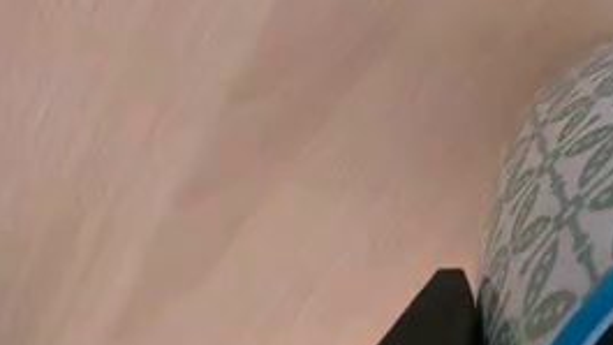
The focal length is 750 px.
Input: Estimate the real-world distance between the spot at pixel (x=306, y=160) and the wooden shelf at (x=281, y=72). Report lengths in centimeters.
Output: 2.3
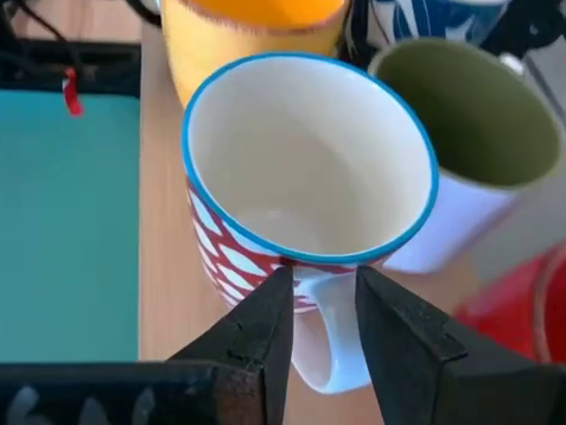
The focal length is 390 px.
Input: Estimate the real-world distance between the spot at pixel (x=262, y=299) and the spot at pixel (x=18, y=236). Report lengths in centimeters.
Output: 34.9
